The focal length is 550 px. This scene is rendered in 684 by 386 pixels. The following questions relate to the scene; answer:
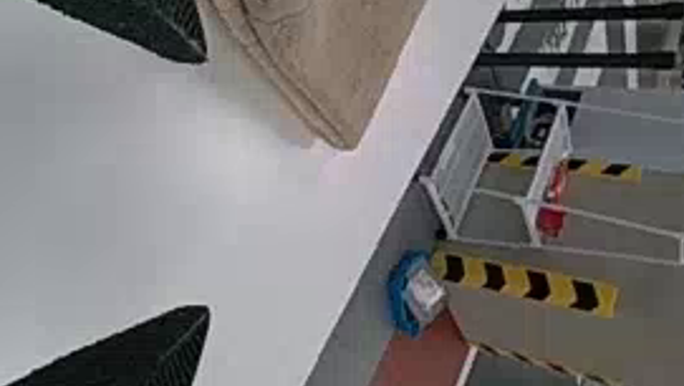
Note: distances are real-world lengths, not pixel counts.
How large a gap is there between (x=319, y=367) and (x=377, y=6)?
1.635 metres

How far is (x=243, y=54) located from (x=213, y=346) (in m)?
0.204

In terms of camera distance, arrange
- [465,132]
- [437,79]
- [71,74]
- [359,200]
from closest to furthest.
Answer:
1. [71,74]
2. [359,200]
3. [437,79]
4. [465,132]

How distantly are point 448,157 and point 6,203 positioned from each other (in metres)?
2.062

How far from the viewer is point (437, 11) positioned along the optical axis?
1.940 ft

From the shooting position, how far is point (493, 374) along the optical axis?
11.242ft

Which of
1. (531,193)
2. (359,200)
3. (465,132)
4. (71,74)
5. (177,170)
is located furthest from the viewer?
(465,132)

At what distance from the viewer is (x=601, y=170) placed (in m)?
2.349

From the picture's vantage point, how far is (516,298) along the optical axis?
89.39 inches

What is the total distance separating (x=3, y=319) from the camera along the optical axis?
293 millimetres

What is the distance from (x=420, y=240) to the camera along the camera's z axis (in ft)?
7.685

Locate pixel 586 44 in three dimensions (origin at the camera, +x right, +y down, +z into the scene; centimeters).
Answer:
(201.5, -123.2, 426.5)

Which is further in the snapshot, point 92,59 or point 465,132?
point 465,132

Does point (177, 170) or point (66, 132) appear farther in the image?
point (177, 170)

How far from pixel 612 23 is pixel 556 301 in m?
3.914

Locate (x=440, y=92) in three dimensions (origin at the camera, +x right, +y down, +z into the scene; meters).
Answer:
(0.113, -0.115, 0.614)

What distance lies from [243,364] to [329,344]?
5.035ft

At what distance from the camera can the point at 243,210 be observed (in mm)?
407

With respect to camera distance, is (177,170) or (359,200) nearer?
(177,170)

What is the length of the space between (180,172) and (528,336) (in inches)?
95.72

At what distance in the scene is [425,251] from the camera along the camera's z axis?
239.6 centimetres

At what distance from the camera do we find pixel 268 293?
1.430 ft

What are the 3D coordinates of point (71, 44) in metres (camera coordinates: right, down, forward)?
(-0.138, -0.077, 0.302)
